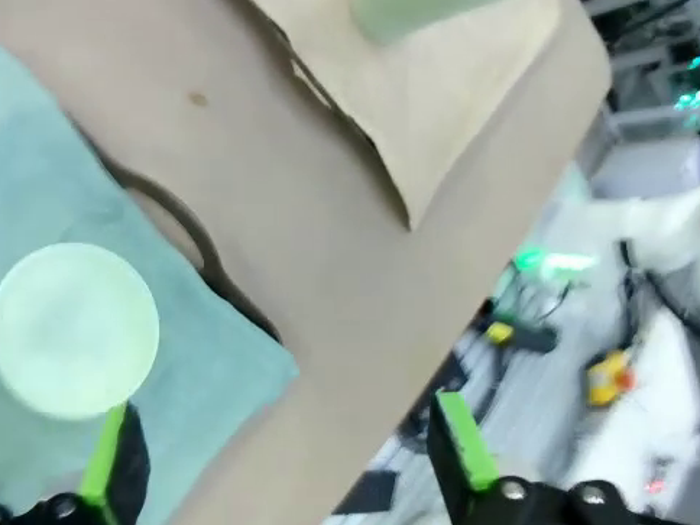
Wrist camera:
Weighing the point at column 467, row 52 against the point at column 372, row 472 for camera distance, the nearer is the point at column 467, row 52.
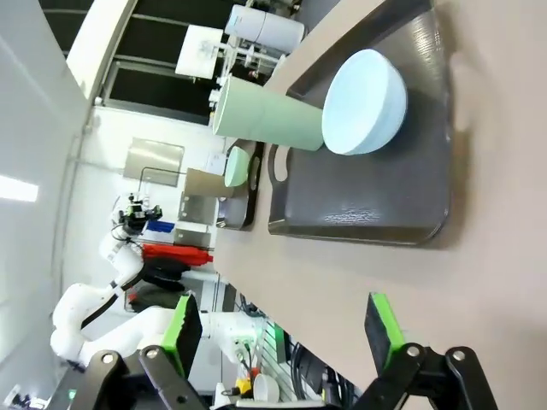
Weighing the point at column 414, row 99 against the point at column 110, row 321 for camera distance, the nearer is the point at column 414, row 99.
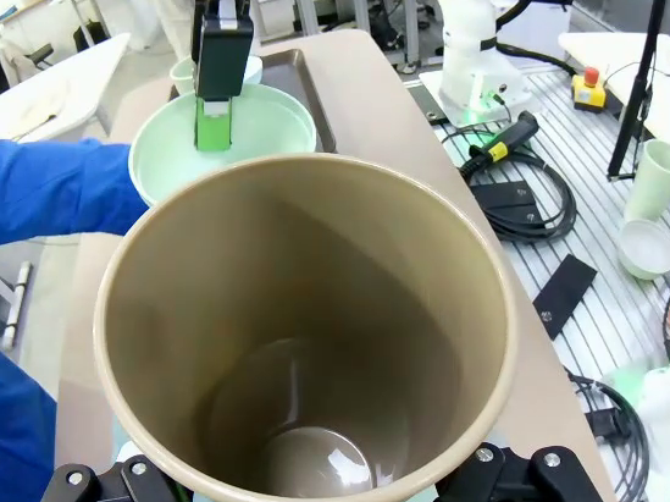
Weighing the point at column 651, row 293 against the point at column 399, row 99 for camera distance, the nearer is the point at column 651, row 293.
